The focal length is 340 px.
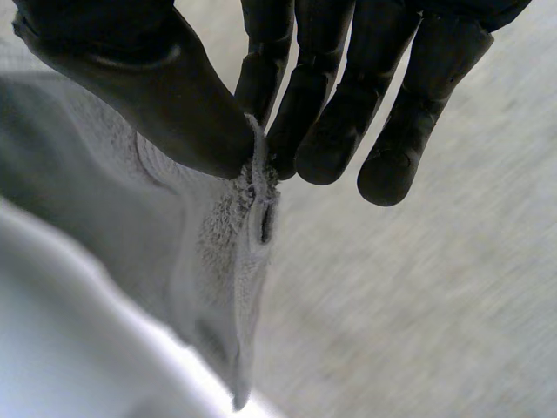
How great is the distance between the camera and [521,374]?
0.481 metres

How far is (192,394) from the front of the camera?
492 mm

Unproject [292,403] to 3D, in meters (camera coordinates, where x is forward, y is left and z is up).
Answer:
(0.549, -0.028, -0.318)

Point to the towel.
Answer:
[210, 252]

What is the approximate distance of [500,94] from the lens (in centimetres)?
50.3

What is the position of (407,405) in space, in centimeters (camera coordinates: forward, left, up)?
(51.3, -20.0, -30.1)

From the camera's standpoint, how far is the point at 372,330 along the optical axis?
527 mm

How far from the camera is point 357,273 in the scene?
53.5cm

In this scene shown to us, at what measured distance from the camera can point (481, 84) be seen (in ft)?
1.671

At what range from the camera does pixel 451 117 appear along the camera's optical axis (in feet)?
1.694

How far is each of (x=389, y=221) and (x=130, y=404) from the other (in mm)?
441

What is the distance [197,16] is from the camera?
0.607 metres

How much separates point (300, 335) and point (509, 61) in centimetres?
52.3

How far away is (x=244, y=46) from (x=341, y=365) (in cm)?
55.2

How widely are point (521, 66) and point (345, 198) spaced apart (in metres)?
0.319
